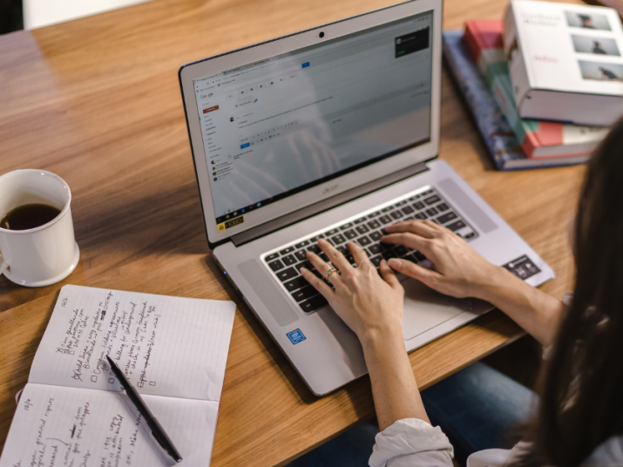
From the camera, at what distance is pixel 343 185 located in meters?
0.95

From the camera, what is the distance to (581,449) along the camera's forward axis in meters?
0.55

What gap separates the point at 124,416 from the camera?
703 millimetres

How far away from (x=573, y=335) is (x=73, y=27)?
1159 mm

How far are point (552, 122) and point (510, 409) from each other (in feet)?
1.70

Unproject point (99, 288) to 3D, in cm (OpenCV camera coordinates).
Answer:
(-30, 8, 85)

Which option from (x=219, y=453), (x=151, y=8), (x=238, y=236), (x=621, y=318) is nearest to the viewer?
(x=621, y=318)

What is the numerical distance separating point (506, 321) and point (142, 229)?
1.88 feet

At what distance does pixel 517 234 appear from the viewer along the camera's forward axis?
92 centimetres

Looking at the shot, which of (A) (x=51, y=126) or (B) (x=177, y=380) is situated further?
(A) (x=51, y=126)

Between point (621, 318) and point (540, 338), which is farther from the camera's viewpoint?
point (540, 338)

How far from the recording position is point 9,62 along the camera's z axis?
117cm

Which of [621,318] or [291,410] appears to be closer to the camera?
[621,318]

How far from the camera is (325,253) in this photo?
34.3 inches

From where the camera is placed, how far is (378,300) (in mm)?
781

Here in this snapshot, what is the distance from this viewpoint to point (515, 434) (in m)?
0.68

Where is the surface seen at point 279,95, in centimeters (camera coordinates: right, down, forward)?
(-4, -19, 81)

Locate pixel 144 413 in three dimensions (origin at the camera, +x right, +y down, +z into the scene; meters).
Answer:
(-0.19, 0.21, 0.69)

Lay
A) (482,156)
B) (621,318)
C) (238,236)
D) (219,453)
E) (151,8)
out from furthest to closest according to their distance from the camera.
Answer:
1. (151,8)
2. (482,156)
3. (238,236)
4. (219,453)
5. (621,318)

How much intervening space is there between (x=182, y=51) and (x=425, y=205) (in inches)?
24.1

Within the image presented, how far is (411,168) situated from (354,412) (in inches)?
17.8

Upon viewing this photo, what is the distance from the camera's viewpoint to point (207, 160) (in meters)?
0.81

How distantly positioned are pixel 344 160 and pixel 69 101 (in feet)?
1.80
